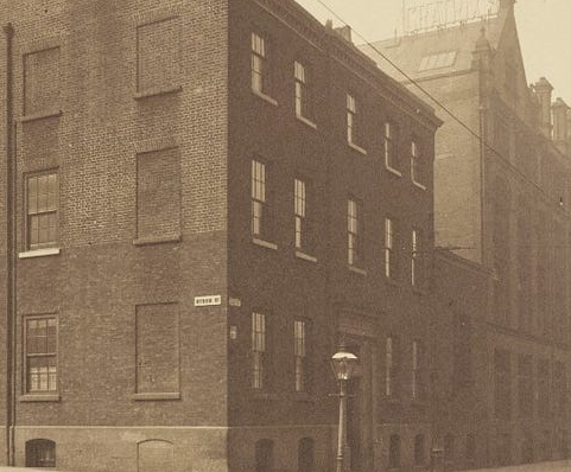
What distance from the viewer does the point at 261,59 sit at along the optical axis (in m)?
29.4

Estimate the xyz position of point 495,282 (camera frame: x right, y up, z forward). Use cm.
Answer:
(875, -194, 5065)

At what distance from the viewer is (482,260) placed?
48560 mm

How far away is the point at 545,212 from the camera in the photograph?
61076 millimetres

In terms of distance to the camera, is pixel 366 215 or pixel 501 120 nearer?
pixel 366 215

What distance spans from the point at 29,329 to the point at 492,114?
26781mm

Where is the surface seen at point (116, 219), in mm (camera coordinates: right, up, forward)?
(-4076, 386, 28463)

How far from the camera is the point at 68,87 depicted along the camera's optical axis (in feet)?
97.2

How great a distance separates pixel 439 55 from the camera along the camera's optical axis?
53624 mm

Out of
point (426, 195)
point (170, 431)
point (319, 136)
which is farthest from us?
point (426, 195)

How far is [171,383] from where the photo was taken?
90.0 ft

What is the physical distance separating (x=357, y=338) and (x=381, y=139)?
6.69 m

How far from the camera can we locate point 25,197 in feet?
99.0

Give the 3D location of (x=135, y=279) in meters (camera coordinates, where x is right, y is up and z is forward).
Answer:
(-3.55, -1.03, 28.03)

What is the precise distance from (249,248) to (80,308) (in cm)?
451

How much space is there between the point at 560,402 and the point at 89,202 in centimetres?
3955

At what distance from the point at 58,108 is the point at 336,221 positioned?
8522mm

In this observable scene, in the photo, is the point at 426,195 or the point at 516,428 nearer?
the point at 426,195

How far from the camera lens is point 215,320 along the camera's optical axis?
26914 mm

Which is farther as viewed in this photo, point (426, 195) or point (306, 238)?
point (426, 195)

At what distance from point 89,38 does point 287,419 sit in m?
10.7

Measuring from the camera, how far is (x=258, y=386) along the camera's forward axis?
1120 inches

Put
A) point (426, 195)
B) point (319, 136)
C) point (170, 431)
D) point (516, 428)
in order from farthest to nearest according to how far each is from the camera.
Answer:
1. point (516, 428)
2. point (426, 195)
3. point (319, 136)
4. point (170, 431)
